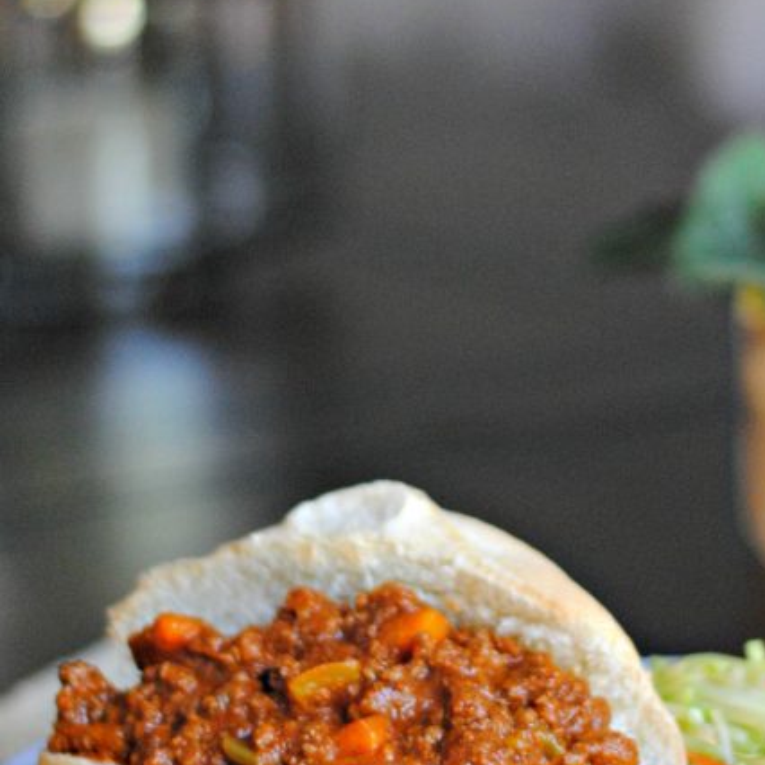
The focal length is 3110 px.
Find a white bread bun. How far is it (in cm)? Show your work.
Position in the image: (449, 584)
Opposite edges: (40, 762), (643, 670)
Apparent size = √((643 − 40)² + (762 − 670)²) = 610 px
Real size ≈ 14.7 cm
Distance = focal length × real size ÷ apparent size = 3110 × 14.7 ÷ 610 = 74.9 cm
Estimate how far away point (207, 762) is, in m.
0.735
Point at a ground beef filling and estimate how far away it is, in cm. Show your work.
Position in the image: (351, 729)
Opposite edges: (60, 697), (636, 756)
Apparent size = √((636 − 60)² + (756 − 697)²) = 579 px
Real size ≈ 13.7 cm
Distance = focal length × real size ÷ apparent size = 3110 × 13.7 ÷ 579 = 73.6 cm
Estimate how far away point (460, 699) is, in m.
0.728
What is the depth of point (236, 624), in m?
0.780
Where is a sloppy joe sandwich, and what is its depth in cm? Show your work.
Position in the image: (363, 719)
Opposite edges: (56, 719), (670, 719)
Apparent size = 670 − 56 = 614 px
Real size ≈ 14.5 cm
Distance = focal length × real size ÷ apparent size = 3110 × 14.5 ÷ 614 = 73.4 cm
